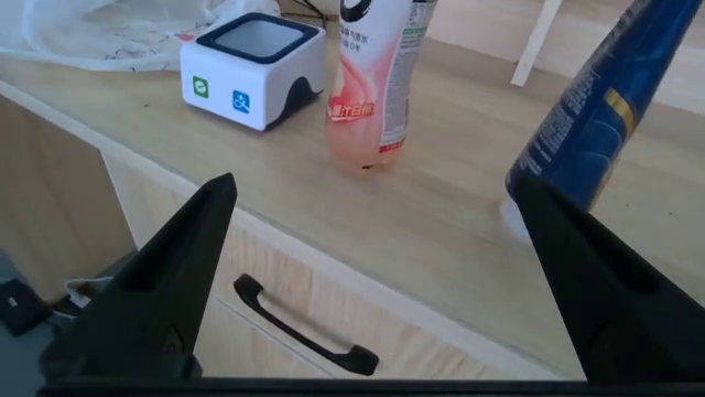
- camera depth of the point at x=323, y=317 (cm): 27
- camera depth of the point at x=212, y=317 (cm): 39
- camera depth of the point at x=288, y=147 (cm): 32
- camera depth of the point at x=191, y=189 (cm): 27
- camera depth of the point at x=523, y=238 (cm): 27
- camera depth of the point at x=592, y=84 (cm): 19
